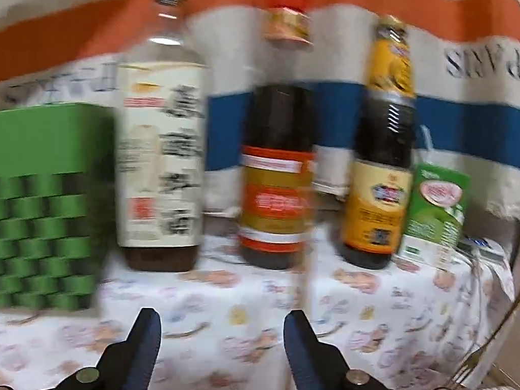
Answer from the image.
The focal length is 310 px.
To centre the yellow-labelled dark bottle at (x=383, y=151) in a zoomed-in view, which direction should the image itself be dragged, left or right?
left
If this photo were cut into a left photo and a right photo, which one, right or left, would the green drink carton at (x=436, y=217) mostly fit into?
right
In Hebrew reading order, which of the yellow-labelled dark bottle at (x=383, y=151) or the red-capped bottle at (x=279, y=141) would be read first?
the yellow-labelled dark bottle
